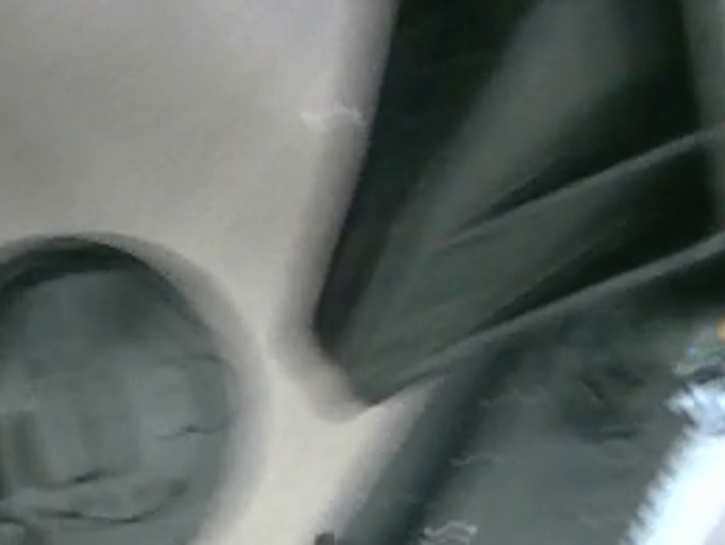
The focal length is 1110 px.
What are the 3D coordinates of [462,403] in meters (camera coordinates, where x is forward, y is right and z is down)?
(0.472, 0.041, 0.056)

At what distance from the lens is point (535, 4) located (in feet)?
0.59

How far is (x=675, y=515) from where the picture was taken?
0.54m

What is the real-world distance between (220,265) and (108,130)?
62mm

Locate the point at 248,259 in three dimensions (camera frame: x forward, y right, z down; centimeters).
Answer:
(41.0, -4.3, -0.4)

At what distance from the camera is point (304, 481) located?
412mm

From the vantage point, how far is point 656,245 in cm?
21.5

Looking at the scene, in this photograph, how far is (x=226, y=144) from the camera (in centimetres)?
41.0

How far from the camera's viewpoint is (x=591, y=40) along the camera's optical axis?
198 millimetres

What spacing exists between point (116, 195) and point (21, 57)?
0.06 meters

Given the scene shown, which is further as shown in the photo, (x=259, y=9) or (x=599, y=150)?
(x=259, y=9)

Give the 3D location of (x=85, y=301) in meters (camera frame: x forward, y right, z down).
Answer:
(0.253, -0.065, 0.007)

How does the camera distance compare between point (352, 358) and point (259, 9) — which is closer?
point (352, 358)

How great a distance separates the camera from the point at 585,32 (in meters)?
0.20

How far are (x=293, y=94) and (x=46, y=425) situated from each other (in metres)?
0.22

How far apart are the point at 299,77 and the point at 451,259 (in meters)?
0.24

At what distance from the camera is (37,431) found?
24.2 centimetres

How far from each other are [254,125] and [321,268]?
21.7 cm

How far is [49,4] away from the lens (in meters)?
0.37

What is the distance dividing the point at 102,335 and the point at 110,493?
3.7 cm
